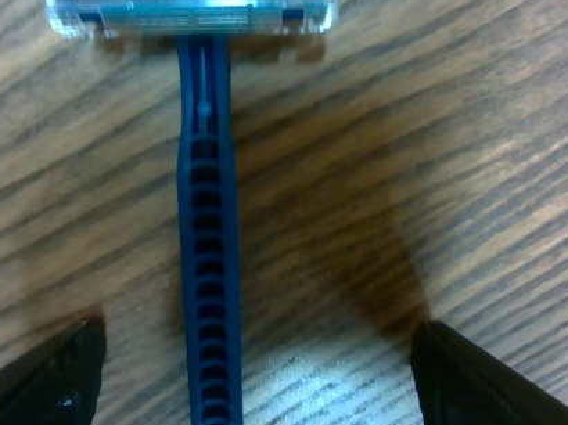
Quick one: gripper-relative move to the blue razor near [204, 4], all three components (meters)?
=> left: 0.01m, then up: 0.07m, then forward: 0.00m
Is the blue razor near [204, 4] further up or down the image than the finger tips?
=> up
